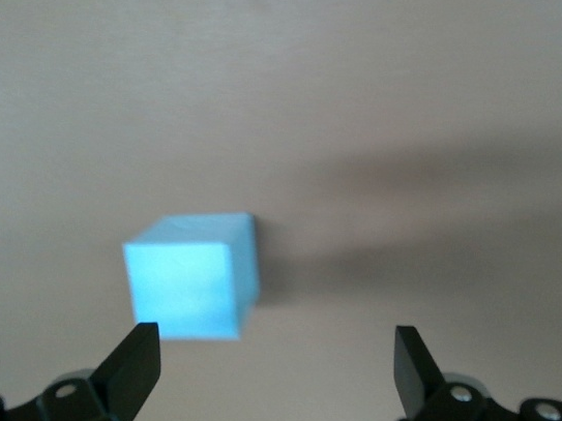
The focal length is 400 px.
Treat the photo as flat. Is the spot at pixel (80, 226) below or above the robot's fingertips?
Above.
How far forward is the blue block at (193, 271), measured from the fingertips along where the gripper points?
48 millimeters.
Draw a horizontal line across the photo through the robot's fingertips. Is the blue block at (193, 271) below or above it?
Above.
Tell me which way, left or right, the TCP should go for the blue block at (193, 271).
Left.
